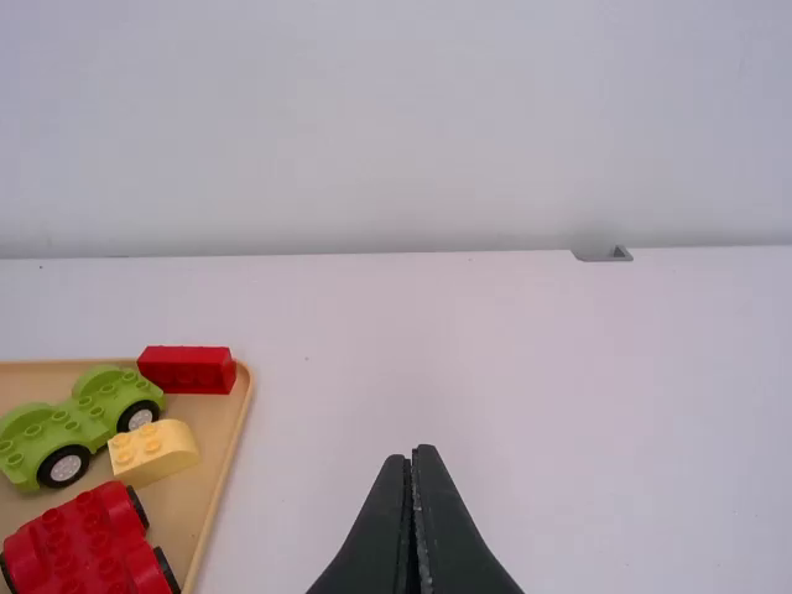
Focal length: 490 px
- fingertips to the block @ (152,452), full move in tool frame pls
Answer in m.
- left: 0.158 m, then down: 0.142 m, then forward: 0.156 m
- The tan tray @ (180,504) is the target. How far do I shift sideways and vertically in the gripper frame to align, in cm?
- left: 13.6 cm, then down: 16.3 cm
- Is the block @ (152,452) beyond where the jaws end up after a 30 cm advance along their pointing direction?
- no
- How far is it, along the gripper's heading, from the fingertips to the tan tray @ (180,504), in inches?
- 5.3 in
